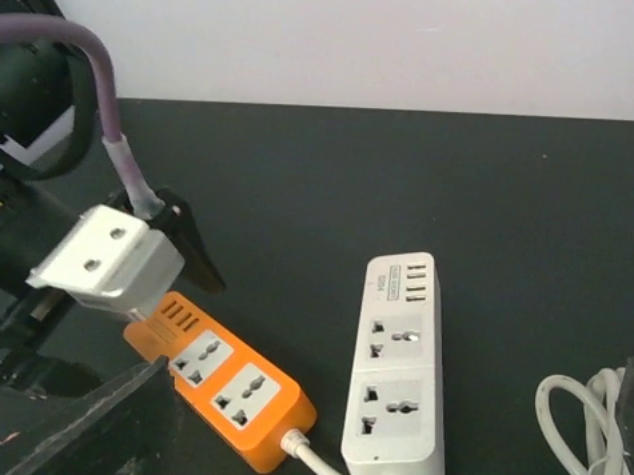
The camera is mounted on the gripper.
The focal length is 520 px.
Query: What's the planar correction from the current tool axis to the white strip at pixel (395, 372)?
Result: Right: 2 millimeters / down: 141 millimeters.
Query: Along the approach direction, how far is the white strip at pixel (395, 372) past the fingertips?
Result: Around 153 millimeters.
